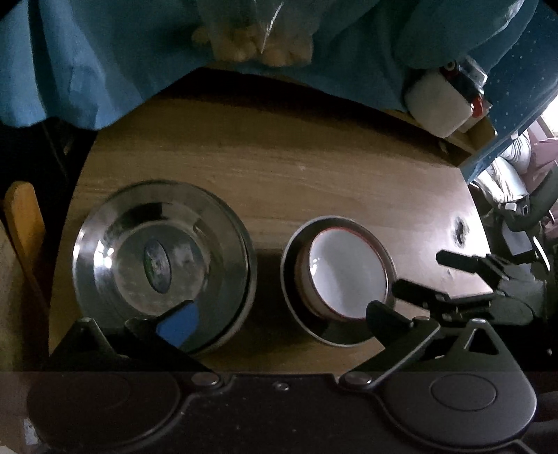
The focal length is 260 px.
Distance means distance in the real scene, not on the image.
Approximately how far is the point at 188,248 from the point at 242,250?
5.2 centimetres

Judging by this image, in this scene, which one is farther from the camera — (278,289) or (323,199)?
(323,199)

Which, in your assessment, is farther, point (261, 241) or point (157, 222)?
point (261, 241)

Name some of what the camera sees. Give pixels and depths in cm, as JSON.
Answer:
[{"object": "dark plate", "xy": [300, 321], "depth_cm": 19.6}, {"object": "wooden table", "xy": [279, 168], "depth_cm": 31.1}]

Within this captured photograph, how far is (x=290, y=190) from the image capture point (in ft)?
0.990

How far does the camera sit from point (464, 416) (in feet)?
0.120

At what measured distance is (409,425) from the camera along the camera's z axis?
39mm

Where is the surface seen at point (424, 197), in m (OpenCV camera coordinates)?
(0.243, -0.070, 0.385)

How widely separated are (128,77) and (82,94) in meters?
0.090

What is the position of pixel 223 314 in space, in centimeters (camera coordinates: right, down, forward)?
(-4.6, 6.2, 20.4)

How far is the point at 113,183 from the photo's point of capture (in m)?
0.237

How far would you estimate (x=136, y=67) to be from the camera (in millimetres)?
230

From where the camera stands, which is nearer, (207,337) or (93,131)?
(207,337)

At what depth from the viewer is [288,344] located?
0.754 ft

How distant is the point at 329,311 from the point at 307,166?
7.82 inches

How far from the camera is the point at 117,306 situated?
7.11 inches

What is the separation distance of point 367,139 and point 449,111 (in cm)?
15.3

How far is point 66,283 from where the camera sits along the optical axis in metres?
0.180
